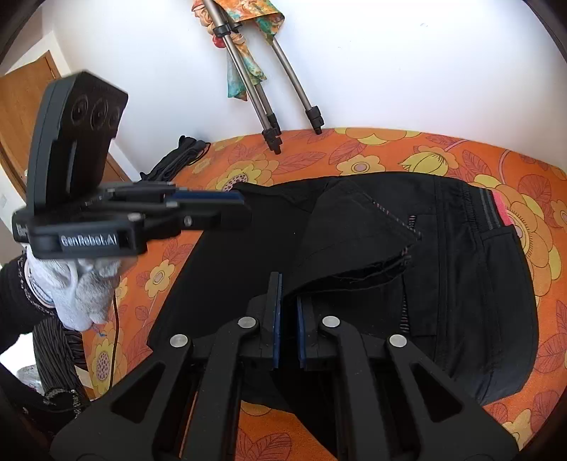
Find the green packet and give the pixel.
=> This photo doesn't show any green packet.
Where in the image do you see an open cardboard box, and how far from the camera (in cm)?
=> I can't see the open cardboard box here.
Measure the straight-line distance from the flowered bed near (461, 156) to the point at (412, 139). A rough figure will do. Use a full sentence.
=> A string stretched from the flowered bed near (461, 156) to the point at (412, 139) would measure 9 cm.
